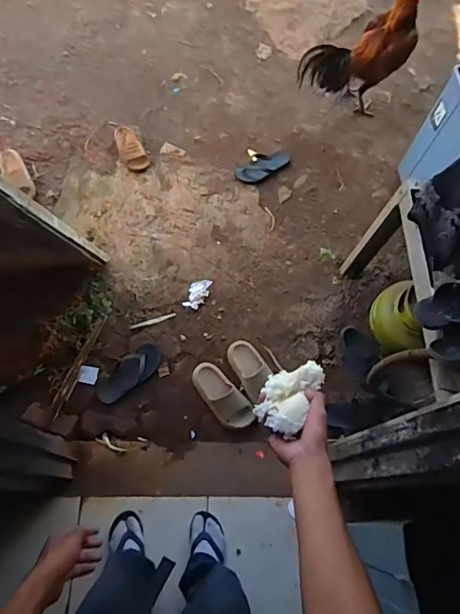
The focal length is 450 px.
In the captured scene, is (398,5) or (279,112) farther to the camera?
(279,112)

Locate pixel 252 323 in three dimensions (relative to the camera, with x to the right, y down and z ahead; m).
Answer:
(0.083, 0.062, 1.695)

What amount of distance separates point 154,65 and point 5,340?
1459 mm

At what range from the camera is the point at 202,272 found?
5.860ft

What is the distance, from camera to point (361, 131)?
2.138 m

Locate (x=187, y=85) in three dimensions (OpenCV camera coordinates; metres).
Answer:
(-0.198, -1.043, 2.128)

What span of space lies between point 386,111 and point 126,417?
1931 mm

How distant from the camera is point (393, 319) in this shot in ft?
4.990

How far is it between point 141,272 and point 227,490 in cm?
84.8

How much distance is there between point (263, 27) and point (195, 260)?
1.358 meters

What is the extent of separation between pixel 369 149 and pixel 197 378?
1295mm

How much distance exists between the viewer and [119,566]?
2.998 ft

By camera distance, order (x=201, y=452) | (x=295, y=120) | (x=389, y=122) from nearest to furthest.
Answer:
(x=201, y=452), (x=295, y=120), (x=389, y=122)

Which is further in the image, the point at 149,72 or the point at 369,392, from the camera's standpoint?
the point at 149,72

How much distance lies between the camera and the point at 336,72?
1.870m

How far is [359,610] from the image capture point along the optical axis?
443mm

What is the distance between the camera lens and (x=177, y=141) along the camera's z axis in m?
2.003

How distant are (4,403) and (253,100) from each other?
162.8cm

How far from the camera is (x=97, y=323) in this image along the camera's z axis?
1659 millimetres

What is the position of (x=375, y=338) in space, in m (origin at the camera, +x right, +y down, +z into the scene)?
(0.518, 0.113, 1.610)

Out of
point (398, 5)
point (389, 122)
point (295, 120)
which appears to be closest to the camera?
point (398, 5)

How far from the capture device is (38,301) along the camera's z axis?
5.482ft

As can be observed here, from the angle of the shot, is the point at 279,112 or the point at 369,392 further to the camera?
the point at 279,112
